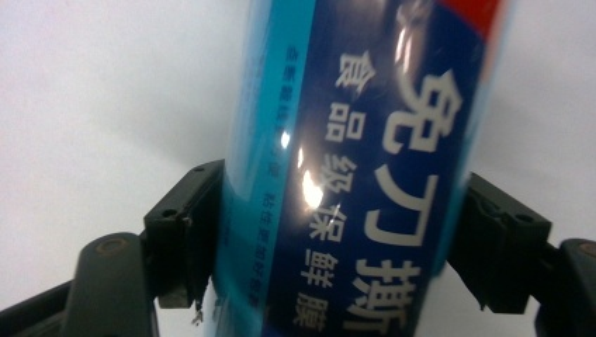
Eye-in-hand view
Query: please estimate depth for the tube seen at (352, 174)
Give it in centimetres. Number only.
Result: 4.8
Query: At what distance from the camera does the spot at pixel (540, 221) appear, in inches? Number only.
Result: 2.5
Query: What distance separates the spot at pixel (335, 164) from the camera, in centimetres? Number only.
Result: 4.9
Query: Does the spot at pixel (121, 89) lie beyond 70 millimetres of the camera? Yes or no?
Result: Yes
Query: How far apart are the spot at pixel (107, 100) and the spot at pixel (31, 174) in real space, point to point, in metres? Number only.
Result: 0.044
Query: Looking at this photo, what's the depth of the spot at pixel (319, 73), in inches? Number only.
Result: 1.9
